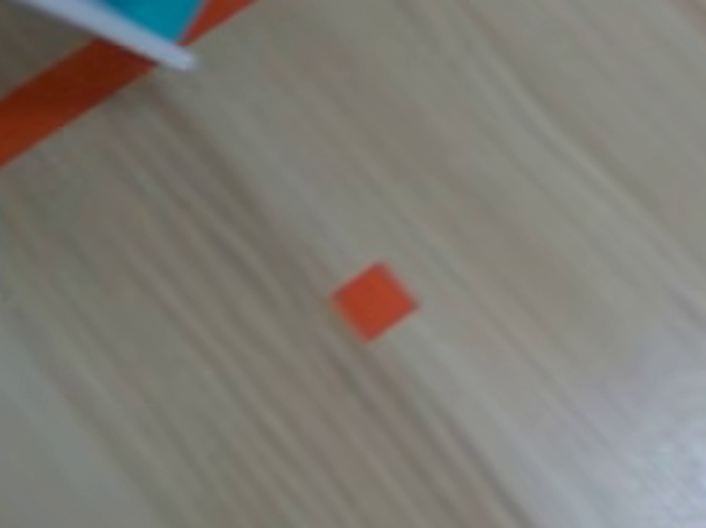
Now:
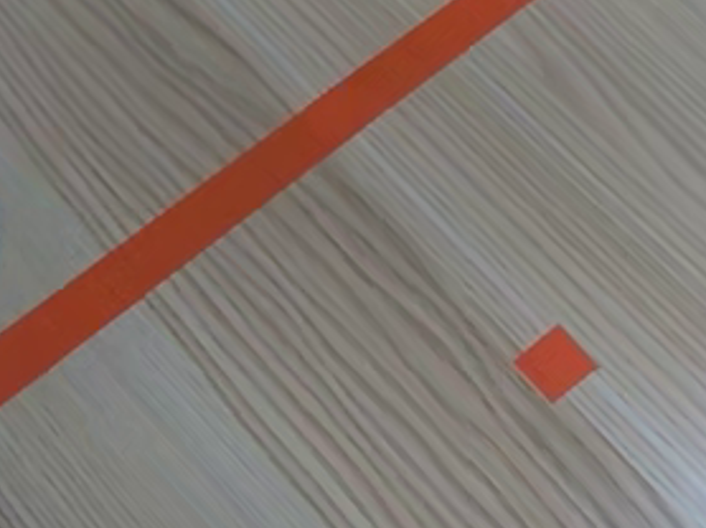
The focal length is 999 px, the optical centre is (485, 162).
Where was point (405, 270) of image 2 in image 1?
[222, 195]
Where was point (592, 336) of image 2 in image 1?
[417, 274]
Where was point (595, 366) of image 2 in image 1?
[417, 306]
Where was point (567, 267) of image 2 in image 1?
[396, 201]
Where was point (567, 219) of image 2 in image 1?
[401, 151]
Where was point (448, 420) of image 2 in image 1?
[254, 354]
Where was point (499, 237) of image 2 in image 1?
[326, 165]
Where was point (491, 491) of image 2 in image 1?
[293, 430]
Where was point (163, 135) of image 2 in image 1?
out of view
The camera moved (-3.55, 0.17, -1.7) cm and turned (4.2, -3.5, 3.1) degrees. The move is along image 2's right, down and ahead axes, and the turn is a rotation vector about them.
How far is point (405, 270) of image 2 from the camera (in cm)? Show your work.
Match in image 1: (222, 195)
Lens distortion: small
Corrected for the turn = (222, 195) rotated by (-4.2, 3.5, -3.1) degrees = (289, 280)
Parallax in x = 289 - 405 = -116 px
Pixels from centre = 289 - 485 = -196 px
Depth = (focal length * move right - pixels from centre * move ahead) / parallax = (999 * (-3.55) - (-196) * (-1.7)) / (-116) = (-3546.45 - 333.2) / (-116) = -3879.65 / (-116) = 33.4 cm
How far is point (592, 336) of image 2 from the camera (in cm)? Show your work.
Match in image 1: (417, 274)
Lens distortion: small
Corrected for the turn = (417, 274) rotated by (-4.2, 3.5, -3.1) degrees = (486, 350)
Parallax in x = 486 - 592 = -106 px
Pixels from centre = 486 - 485 = 1 px
Depth = (focal length * move right - pixels from centre * move ahead) / parallax = (999 * (-3.55) - 1 * (-1.7)) / (-106) = (-3546.45 - (-1.7)) / (-106) = -3544.75 / (-106) = 33.4 cm
